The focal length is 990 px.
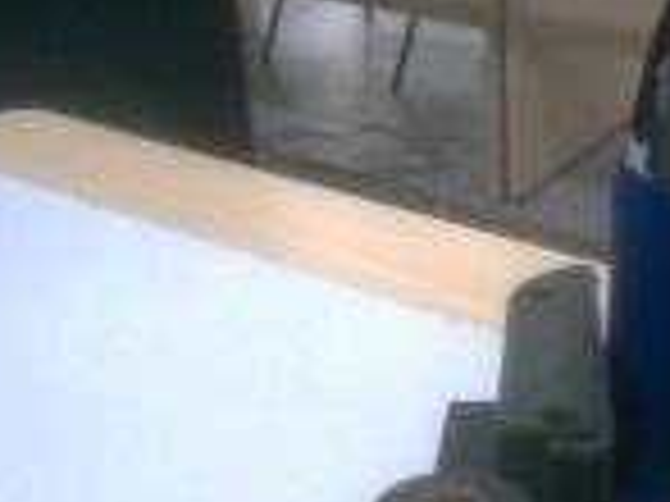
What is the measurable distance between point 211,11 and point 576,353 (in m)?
1.426

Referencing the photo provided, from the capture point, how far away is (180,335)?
0.391m

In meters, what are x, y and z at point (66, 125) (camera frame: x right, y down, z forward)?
(-0.152, -0.073, 0.634)

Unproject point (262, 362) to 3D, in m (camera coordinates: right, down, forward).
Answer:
(-0.024, 0.040, 0.369)

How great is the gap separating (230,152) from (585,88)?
2.523 ft

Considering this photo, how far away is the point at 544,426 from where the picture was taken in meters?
0.075

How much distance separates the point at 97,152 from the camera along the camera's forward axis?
592 millimetres

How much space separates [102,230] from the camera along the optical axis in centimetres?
47.0

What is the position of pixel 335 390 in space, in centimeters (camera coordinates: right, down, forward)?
(0.1, 4.8, 35.0)

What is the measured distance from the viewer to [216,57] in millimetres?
1488

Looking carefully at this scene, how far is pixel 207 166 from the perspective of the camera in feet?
1.857

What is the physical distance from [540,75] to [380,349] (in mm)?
1531

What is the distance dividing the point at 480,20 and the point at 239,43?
0.464 m

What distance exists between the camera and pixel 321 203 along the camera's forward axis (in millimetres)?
519

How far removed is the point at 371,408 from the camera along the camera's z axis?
33.9 cm

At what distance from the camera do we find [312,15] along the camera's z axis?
301.8cm

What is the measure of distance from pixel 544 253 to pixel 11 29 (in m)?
1.060
